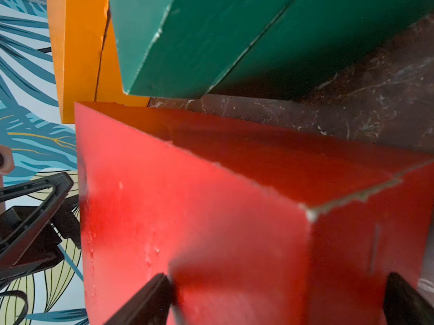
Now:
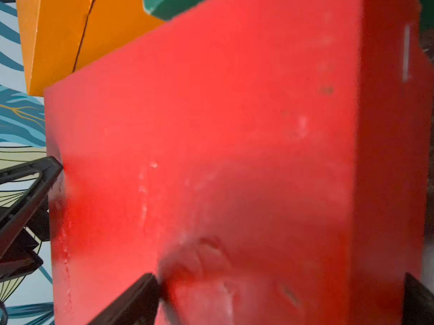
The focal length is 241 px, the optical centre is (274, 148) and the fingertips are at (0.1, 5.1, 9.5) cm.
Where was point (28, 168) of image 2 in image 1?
[44, 183]
